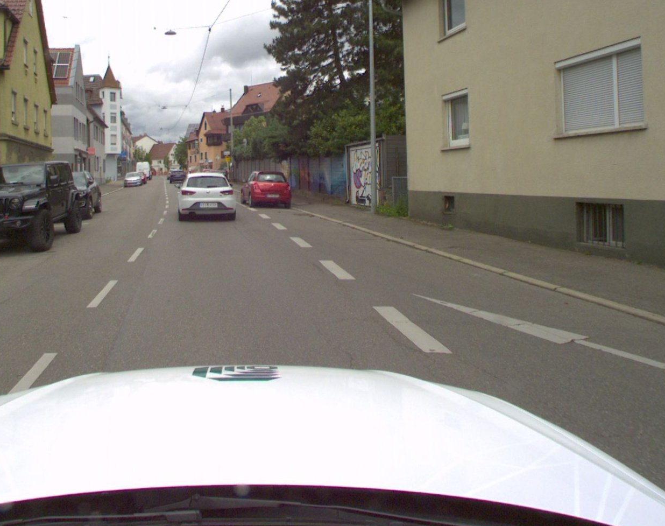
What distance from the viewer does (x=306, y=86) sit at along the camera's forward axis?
22.9 meters

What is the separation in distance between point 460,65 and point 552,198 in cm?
427

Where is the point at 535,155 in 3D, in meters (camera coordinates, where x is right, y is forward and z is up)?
(3.93, 11.26, 2.18)

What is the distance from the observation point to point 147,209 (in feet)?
64.6

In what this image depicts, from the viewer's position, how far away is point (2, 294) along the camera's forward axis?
6186 millimetres

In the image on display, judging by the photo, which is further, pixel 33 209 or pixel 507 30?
pixel 507 30

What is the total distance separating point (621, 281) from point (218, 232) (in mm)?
7913

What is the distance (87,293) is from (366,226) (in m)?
9.19

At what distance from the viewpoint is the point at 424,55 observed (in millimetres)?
14638

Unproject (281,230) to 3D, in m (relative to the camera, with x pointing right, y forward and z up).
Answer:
(-1.34, 13.09, 0.78)

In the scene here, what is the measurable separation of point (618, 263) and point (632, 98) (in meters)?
2.61

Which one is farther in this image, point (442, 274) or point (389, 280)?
point (442, 274)

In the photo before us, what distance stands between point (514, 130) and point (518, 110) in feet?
1.41

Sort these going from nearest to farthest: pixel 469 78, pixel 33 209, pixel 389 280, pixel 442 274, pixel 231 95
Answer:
pixel 389 280 < pixel 442 274 < pixel 33 209 < pixel 469 78 < pixel 231 95

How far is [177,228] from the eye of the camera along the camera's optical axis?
13129 mm

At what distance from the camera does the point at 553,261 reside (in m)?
9.49

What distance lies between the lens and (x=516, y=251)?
34.2ft

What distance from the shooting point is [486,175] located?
12.8 m

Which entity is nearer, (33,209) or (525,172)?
(33,209)

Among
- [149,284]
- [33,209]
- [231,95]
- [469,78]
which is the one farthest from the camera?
[231,95]

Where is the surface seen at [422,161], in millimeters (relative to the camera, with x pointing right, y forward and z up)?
(2443, 15351, 2878)

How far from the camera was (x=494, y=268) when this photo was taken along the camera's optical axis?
9.08 metres

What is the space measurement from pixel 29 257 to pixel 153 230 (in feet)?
12.1
